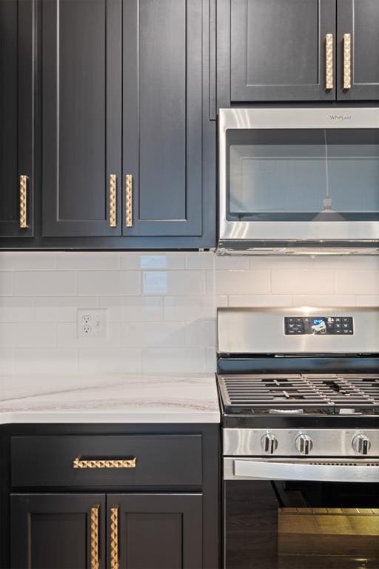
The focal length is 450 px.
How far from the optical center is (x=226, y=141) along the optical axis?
4.87 ft

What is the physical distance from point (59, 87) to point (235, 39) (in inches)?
24.1

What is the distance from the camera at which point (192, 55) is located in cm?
152

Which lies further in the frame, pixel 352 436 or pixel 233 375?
pixel 233 375

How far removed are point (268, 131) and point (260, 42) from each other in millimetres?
307

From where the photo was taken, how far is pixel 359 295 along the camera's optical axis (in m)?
1.82

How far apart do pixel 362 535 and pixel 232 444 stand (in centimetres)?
43

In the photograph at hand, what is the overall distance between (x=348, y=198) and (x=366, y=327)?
55 cm

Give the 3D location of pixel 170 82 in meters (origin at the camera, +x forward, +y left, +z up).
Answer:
(1.52, 0.06, 0.68)

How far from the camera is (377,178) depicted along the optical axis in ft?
4.83

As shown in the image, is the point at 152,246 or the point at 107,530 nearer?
the point at 107,530

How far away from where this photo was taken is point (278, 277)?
183 cm

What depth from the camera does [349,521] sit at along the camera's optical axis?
123 cm

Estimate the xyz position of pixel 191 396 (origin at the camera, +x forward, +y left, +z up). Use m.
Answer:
(1.43, -0.01, -0.36)

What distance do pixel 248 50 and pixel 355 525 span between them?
1489 mm

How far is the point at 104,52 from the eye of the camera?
152cm

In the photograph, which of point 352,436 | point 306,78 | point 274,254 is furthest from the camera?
point 274,254

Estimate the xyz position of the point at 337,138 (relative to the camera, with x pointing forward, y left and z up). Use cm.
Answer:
(149, -49, 48)

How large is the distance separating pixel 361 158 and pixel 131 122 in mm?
775

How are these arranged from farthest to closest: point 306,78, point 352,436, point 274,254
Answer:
point 274,254
point 306,78
point 352,436

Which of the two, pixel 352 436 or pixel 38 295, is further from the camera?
pixel 38 295

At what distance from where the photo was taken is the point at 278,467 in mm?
1214

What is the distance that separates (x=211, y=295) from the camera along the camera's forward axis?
184 cm
